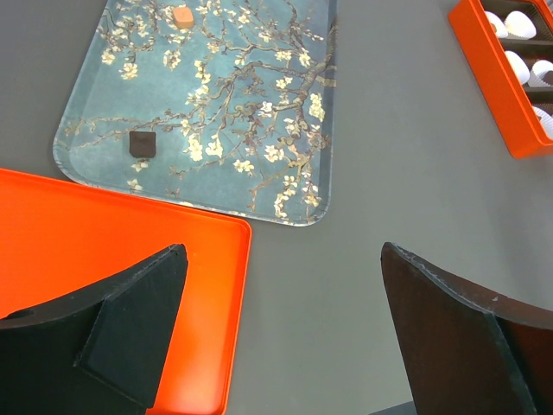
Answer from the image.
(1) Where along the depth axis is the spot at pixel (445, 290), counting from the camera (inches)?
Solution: 3.5 in
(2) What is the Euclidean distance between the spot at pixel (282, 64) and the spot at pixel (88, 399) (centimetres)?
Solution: 47.2 cm
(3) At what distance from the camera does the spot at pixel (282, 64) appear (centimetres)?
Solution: 47.6 cm
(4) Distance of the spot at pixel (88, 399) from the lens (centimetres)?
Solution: 7.8 cm
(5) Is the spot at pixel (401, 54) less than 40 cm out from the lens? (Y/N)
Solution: N
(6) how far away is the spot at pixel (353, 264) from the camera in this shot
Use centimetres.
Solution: 41.5 cm
